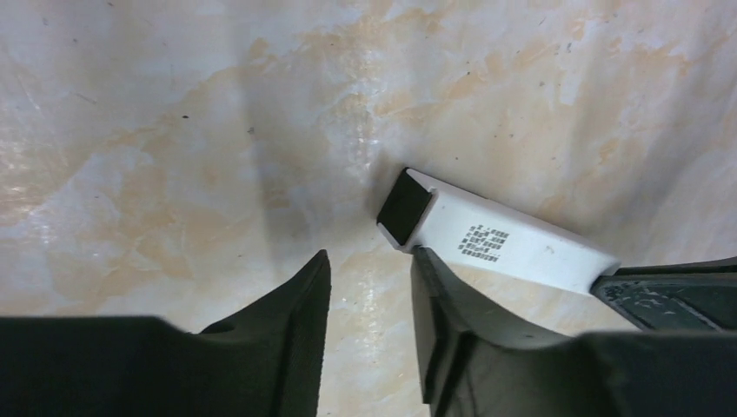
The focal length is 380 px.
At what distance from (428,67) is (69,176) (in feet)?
0.407

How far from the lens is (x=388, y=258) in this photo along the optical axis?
177 millimetres

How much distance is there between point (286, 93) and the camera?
12.5 cm

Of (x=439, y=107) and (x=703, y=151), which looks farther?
(x=703, y=151)

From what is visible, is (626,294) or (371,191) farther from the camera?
(626,294)

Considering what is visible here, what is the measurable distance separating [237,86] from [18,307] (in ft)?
0.329

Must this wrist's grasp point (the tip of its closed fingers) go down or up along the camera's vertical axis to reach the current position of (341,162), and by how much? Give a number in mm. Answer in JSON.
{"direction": "up", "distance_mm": 37}

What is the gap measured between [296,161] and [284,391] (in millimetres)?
84

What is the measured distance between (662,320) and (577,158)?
0.328 ft

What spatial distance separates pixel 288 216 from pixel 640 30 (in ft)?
0.622

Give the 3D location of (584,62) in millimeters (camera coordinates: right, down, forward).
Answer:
(99, -68, 175)

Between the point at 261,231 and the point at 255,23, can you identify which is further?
the point at 261,231

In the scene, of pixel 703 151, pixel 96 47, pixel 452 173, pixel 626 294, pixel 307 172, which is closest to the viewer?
pixel 96 47

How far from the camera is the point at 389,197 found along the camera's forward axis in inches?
6.28

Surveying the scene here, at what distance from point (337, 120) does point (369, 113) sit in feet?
0.042

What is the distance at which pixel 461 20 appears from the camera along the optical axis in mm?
140

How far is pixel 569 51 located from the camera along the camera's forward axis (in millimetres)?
168

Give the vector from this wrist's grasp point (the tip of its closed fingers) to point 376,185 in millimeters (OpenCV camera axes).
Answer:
(1, -29, 8)

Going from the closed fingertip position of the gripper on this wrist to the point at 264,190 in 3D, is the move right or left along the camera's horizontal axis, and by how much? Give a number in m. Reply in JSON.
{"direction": "left", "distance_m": 0.040}

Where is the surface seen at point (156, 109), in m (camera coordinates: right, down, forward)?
(-0.065, -0.030, 0.112)

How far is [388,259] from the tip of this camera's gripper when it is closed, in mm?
29

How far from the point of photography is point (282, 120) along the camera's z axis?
0.423ft

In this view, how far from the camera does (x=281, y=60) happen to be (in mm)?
120

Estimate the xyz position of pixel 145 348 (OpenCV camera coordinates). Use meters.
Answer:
(-0.021, 0.013, 0.033)

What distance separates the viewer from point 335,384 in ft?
0.665

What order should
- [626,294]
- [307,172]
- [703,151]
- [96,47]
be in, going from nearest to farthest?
[96,47] < [307,172] < [626,294] < [703,151]

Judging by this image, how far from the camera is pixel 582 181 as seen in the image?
0.701ft
